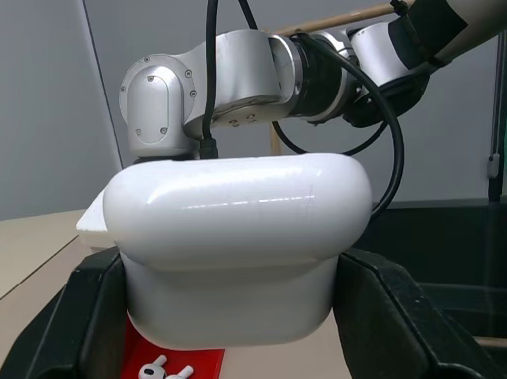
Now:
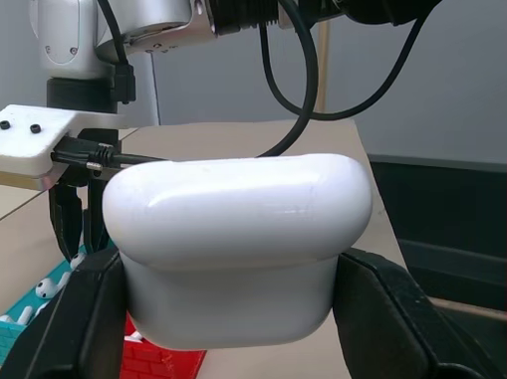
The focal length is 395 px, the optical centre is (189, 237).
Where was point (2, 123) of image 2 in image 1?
moved
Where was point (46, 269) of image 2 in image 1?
hidden
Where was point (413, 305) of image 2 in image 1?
on the gripper
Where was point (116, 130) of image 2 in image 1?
hidden
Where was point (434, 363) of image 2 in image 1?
on the gripper
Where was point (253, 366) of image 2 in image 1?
out of view
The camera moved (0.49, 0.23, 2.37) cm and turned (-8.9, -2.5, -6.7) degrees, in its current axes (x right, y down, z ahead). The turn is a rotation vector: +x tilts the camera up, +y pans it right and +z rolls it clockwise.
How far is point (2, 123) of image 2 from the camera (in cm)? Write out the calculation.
Same point in image 1: it moved, so can't triangulate
Depth by eye ≈ 21.0 cm
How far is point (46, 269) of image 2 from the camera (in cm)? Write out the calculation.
Same point in image 1: hidden, so can't triangulate
Depth by eye ≈ 30.4 cm
